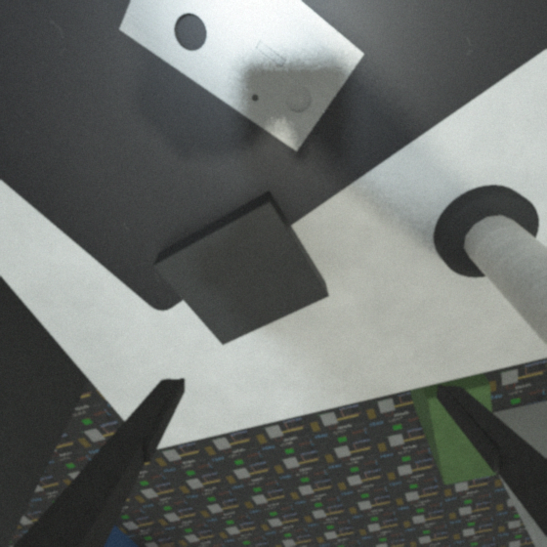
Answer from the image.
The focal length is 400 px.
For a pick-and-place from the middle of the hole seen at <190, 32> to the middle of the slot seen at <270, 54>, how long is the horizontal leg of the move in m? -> About 0.059m
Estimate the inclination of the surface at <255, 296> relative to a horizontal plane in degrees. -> About 0 degrees
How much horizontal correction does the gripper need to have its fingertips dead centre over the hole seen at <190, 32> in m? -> About 0.107m
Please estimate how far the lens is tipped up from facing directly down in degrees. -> About 33 degrees
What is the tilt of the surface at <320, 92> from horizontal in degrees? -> About 0 degrees
